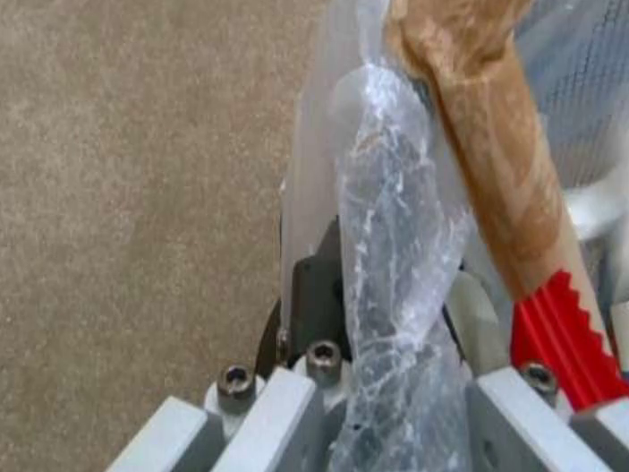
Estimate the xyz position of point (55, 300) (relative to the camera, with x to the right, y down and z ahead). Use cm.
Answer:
(-22.0, 4.1, 37.4)

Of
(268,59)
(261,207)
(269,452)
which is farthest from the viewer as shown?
(268,59)

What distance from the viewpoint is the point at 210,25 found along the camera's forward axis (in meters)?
0.577

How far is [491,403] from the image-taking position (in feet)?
0.262

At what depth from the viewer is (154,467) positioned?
70mm

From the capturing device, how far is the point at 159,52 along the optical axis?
540 millimetres

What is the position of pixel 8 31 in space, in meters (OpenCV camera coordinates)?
(-0.360, -0.180, 0.522)

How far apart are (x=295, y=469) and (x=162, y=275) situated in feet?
1.143

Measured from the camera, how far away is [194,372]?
1.196ft

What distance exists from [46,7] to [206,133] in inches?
10.13

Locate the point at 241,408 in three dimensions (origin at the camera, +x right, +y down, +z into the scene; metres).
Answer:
(-0.015, 0.026, 0.089)

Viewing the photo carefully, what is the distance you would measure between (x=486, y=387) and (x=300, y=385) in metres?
0.035

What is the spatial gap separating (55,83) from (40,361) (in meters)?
0.259

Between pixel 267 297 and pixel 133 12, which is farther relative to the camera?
pixel 133 12

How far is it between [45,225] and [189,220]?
0.423ft

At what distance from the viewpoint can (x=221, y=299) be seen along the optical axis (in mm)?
399

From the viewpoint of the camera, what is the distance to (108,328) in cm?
36.9

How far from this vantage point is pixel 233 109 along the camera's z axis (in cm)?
51.2

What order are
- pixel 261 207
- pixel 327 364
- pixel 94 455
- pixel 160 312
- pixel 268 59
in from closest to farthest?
pixel 327 364 < pixel 94 455 < pixel 160 312 < pixel 261 207 < pixel 268 59

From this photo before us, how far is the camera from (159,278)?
0.398 meters

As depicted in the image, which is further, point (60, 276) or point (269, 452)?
point (60, 276)

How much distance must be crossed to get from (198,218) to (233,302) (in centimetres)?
8.0

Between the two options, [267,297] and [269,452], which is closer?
[269,452]
